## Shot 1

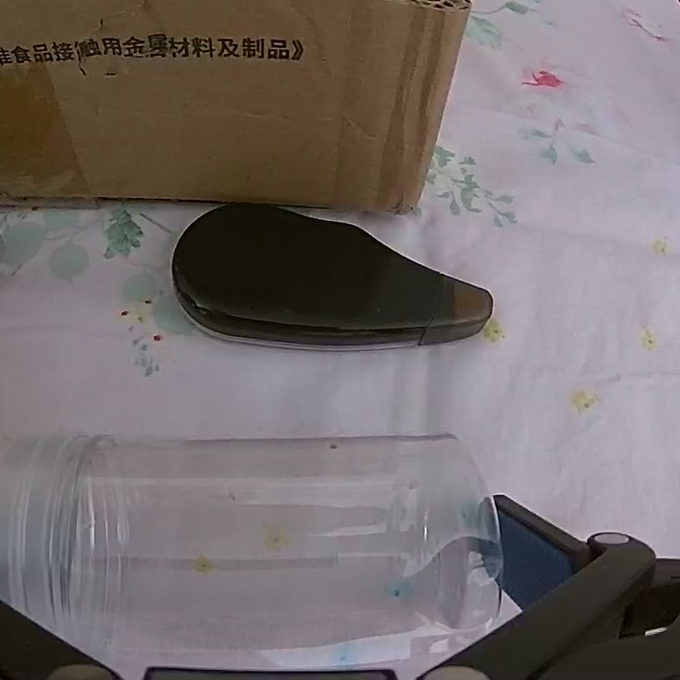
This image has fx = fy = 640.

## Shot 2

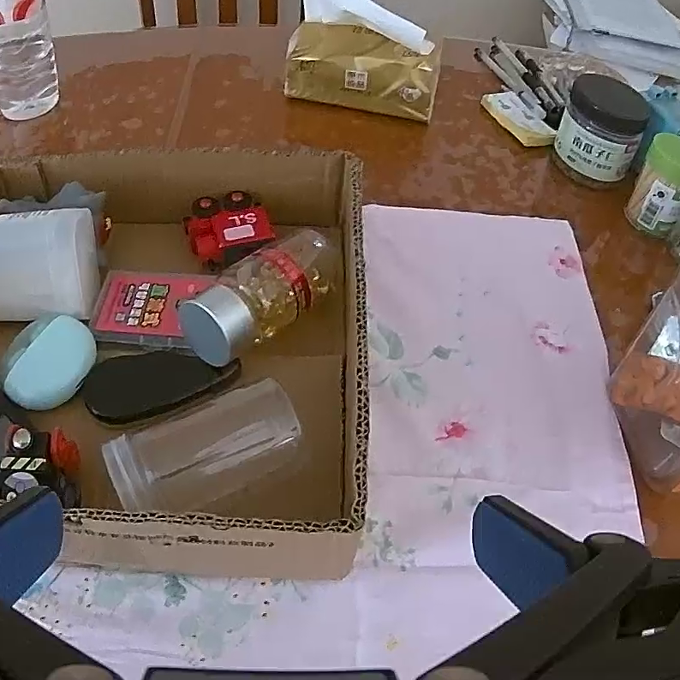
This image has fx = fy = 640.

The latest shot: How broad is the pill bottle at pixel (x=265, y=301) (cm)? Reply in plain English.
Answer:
That'd be about 4.2 cm.
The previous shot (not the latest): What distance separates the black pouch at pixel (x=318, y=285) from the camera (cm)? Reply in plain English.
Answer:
About 16.4 cm from the camera.
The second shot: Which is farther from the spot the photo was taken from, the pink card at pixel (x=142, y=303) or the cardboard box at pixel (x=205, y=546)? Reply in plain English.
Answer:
The pink card.
